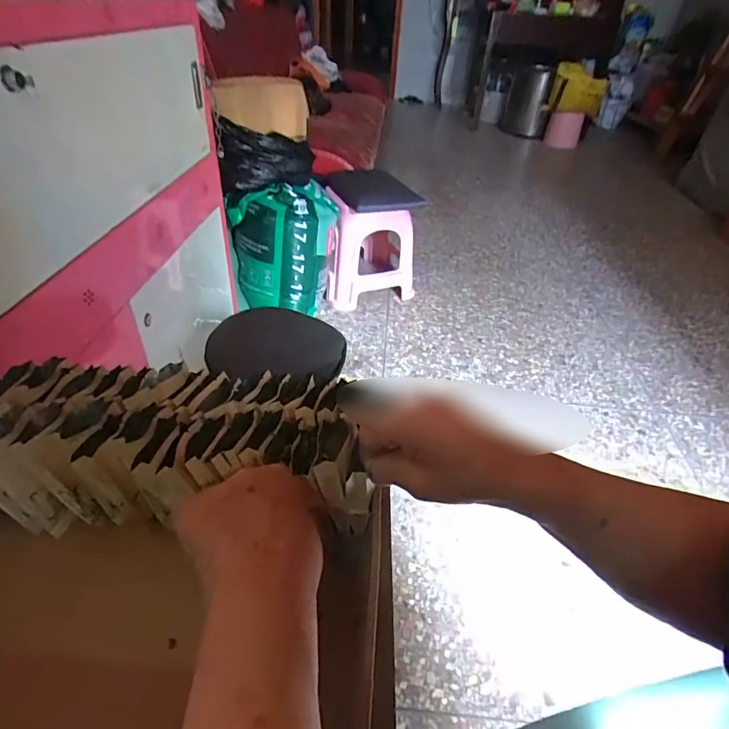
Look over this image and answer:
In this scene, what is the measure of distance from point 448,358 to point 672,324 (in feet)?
3.208

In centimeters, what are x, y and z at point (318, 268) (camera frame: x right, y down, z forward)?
(-15.5, -32.6, 154.8)

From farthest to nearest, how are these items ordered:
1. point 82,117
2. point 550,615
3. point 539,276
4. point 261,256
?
point 539,276 > point 261,256 > point 82,117 > point 550,615

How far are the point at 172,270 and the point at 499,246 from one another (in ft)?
4.996

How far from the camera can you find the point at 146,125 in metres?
1.111

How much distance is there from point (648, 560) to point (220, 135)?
4.160ft

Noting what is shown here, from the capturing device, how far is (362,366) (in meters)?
1.493

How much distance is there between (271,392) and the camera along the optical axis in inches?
15.83

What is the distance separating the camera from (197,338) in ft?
5.181

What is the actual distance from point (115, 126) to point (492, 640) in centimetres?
144.1

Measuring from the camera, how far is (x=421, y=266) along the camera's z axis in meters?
2.048

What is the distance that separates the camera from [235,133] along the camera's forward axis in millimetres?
1229

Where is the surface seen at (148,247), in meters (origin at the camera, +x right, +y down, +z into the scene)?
(-0.724, -0.392, 1.525)

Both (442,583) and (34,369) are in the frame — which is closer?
(34,369)

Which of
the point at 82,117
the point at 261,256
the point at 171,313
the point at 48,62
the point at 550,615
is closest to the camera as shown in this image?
the point at 550,615

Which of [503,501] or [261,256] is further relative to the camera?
[261,256]

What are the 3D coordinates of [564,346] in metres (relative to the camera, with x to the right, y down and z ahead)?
(0.709, -0.064, 1.620)

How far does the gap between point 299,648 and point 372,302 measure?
1.594 meters

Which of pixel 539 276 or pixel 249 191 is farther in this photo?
pixel 539 276

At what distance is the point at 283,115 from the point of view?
51.44 inches

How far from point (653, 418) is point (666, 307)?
2.428ft

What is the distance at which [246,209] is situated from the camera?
1376mm

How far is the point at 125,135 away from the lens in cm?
116.2
